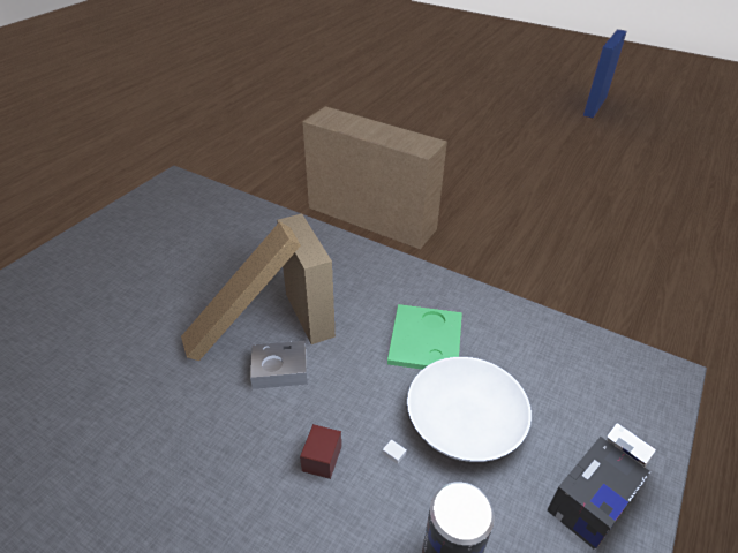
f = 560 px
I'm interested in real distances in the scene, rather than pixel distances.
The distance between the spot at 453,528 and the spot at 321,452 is 212mm.
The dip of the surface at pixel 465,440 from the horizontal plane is 2°.
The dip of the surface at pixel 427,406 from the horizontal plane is 36°.
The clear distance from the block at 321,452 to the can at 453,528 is 141mm.
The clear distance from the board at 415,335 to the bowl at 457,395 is 19mm.
